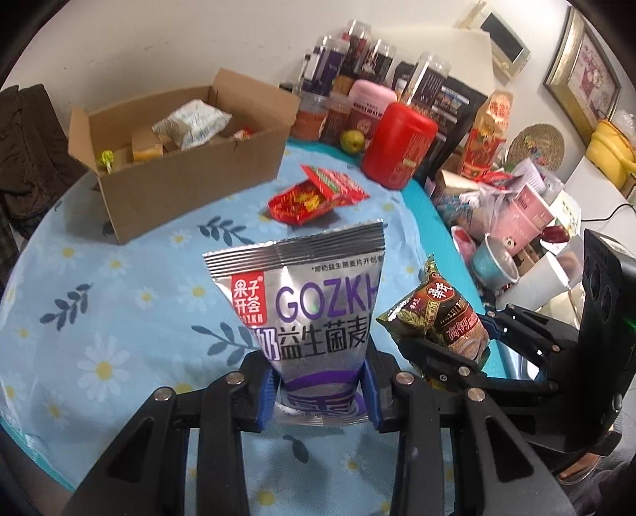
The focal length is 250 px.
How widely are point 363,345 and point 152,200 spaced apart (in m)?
0.23

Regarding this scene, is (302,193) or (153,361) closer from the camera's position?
(153,361)

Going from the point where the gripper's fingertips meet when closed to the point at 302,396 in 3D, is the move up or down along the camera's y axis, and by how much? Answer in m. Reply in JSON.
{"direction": "down", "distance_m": 0.020}

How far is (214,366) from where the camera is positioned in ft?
0.53

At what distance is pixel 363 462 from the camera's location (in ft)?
0.46

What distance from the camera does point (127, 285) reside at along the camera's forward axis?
169 millimetres

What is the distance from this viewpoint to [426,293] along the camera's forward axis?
0.14 metres

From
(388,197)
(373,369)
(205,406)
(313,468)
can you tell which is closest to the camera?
(205,406)

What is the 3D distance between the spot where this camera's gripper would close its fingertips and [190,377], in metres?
0.10

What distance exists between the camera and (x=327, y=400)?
0.10m

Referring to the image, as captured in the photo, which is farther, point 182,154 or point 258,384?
point 182,154

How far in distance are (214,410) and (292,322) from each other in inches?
1.55

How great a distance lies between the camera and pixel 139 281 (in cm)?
17.7

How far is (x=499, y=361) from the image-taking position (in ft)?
0.78

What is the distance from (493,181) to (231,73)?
0.59 m

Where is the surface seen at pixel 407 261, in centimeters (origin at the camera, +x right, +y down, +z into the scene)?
(11.4, -0.9, 29.3)

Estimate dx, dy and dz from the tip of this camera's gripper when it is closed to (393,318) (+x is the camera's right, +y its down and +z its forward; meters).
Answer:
(0.045, -0.006, 0.006)

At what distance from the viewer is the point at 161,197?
7.75 inches

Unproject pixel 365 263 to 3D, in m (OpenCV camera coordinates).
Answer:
(0.016, -0.002, 0.080)

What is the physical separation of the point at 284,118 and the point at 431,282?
268mm

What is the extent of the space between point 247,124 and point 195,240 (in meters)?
0.21

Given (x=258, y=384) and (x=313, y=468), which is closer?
(x=258, y=384)

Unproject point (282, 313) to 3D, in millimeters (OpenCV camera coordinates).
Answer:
(-12, 15, 80)

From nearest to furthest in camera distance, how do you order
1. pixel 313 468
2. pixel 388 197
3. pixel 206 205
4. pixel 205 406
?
1. pixel 205 406
2. pixel 313 468
3. pixel 206 205
4. pixel 388 197

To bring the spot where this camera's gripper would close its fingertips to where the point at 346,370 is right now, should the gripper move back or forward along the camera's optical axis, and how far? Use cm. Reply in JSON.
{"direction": "back", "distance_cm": 4.3}

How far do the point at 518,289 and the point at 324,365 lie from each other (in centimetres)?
39.0

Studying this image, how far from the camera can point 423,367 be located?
127 millimetres
